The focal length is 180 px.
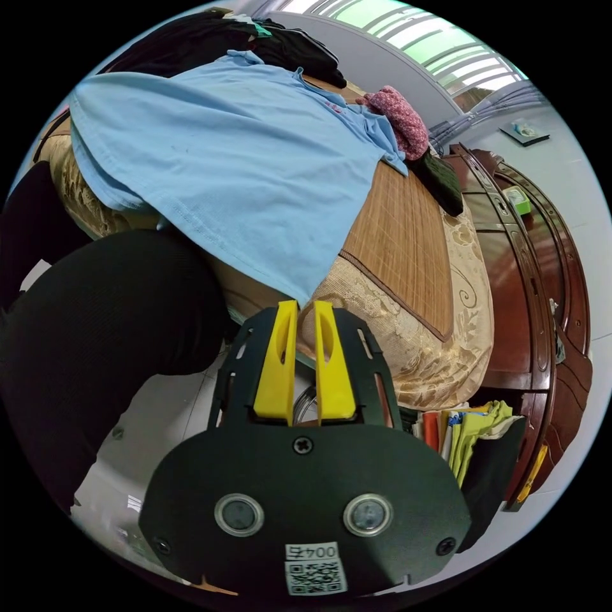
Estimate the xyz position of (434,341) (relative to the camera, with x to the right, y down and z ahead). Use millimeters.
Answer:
(241, 61, 283)

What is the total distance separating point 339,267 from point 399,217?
0.235 m

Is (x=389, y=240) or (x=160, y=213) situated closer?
(x=160, y=213)

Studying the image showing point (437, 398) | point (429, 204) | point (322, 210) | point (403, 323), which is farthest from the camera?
point (429, 204)

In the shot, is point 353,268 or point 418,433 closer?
point 353,268

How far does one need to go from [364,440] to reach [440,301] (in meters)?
0.386

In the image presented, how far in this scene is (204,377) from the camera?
55.7cm

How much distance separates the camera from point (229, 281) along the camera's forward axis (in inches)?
7.57

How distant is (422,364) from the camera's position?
0.277 m

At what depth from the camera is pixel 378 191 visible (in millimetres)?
288

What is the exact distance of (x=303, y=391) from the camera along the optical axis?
0.715m

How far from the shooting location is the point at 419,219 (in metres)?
0.363

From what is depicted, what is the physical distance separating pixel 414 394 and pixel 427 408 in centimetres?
10.2

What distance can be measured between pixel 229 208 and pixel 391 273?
0.228 metres

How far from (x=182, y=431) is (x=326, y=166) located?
34.36 inches

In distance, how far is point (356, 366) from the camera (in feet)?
0.246

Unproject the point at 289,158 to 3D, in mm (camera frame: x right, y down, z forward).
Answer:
(-24, -197, 182)

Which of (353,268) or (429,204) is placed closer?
(353,268)

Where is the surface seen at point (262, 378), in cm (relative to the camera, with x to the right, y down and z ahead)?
(-1.9, 2.9, 7.0)

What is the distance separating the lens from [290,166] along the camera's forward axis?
0.179 meters

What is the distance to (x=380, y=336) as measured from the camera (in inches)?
9.13

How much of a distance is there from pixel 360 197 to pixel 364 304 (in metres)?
0.169

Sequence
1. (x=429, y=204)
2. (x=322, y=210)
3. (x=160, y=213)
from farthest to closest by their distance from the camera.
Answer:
(x=429, y=204)
(x=322, y=210)
(x=160, y=213)
